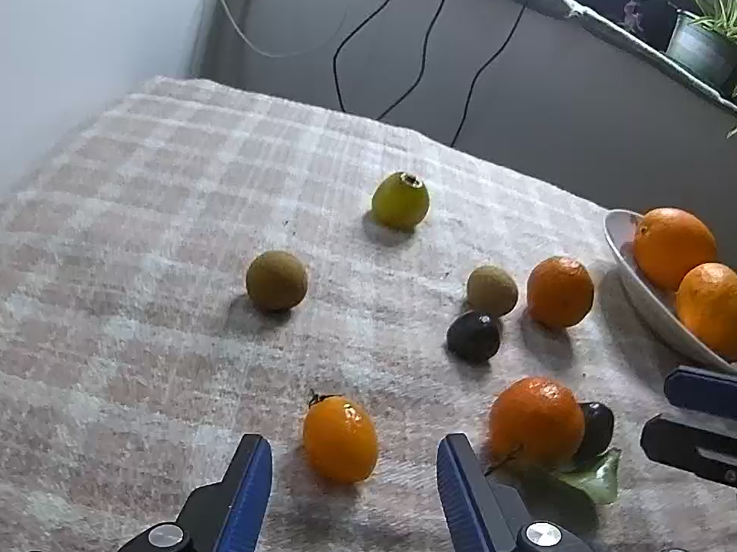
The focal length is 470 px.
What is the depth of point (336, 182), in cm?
29.4
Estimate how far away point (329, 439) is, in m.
0.143
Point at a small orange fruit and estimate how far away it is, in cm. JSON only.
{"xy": [717, 309], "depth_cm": 24.1}
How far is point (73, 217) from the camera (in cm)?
20.5
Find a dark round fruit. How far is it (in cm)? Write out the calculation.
Pixel: (471, 336)
Endpoints: (451, 324), (498, 347)
Apparent span = √((498 - 451)² + (347 - 324)²) = 52 px
True span ≈ 2.4 cm
Depth = focal length · true span / apparent span = 470 · 2.4 / 52 = 21.7 cm
